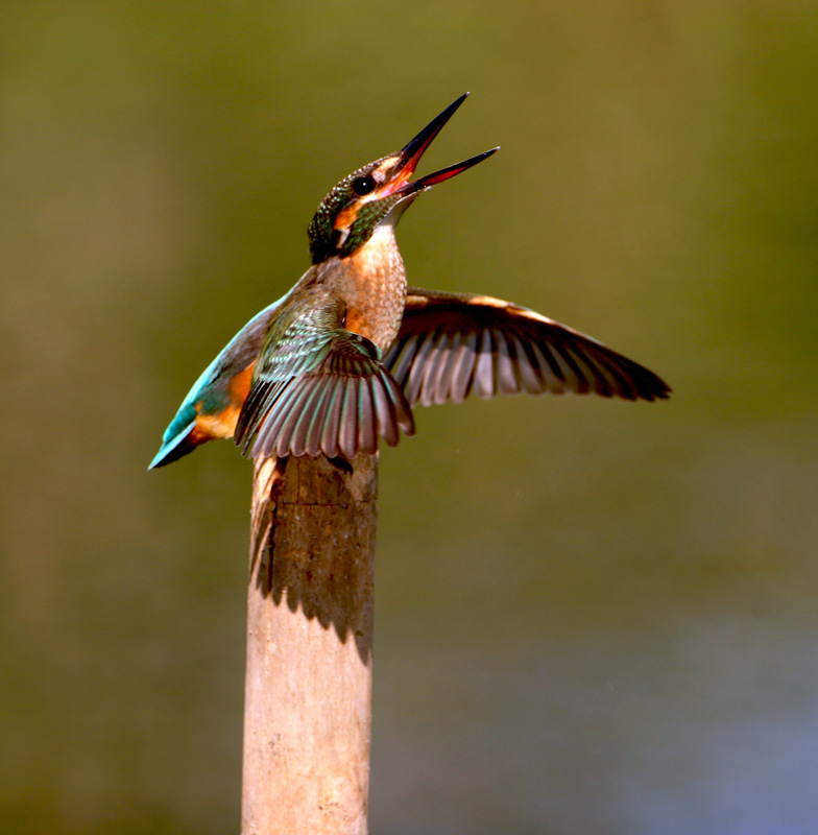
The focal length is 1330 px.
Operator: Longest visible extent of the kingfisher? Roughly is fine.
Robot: 155 millimetres.
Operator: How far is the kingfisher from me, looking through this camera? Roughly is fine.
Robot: 445 millimetres.
